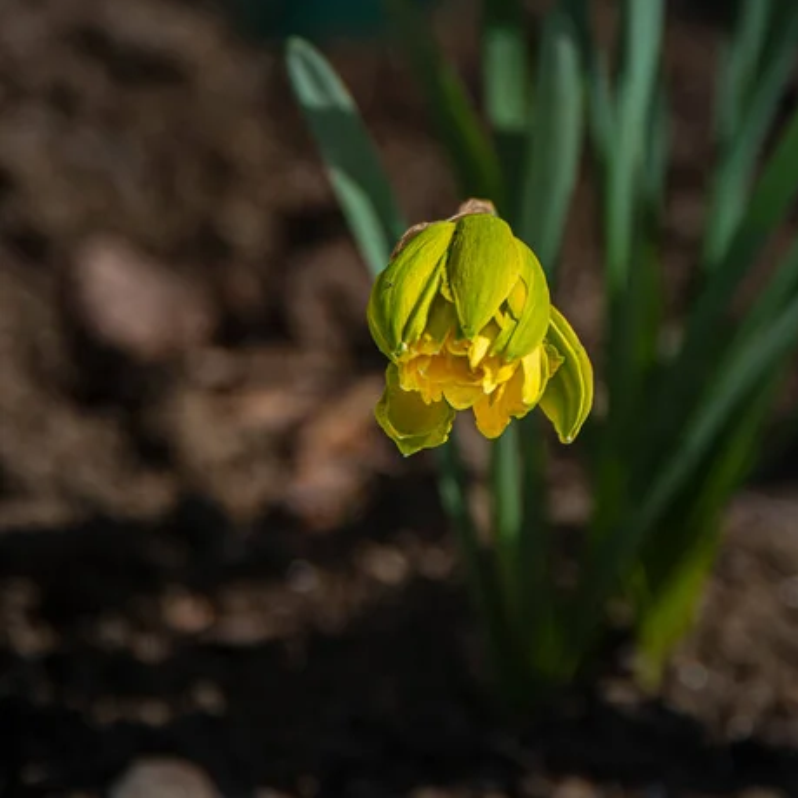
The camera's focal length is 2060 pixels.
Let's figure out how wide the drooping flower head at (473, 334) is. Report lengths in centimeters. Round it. 5cm
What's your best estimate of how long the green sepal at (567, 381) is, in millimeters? Around 25mm long.
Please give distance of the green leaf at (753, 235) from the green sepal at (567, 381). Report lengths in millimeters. It's about 119mm.
